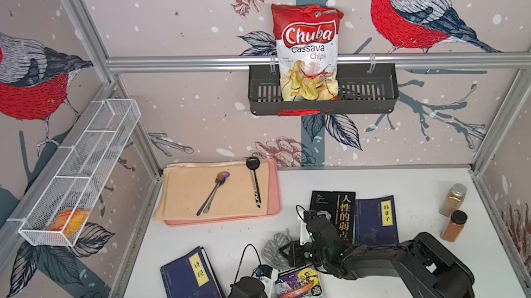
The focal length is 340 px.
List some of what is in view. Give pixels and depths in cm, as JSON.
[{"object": "iridescent purple spoon", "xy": [221, 176], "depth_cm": 120.4}, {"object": "beige spice jar", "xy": [453, 199], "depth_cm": 103.4}, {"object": "red Chuba chips bag", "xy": [306, 36], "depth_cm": 83.0}, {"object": "orange packet in shelf", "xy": [72, 224], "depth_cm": 67.7}, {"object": "beige placemat", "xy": [208, 189], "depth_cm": 116.4}, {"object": "black ladle spoon", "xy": [253, 163], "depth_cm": 124.4}]
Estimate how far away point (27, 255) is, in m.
0.703
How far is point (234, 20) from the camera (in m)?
0.889
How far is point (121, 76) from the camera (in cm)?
99.2
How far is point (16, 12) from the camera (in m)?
0.676
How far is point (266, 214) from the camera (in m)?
1.087
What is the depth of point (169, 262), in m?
0.971
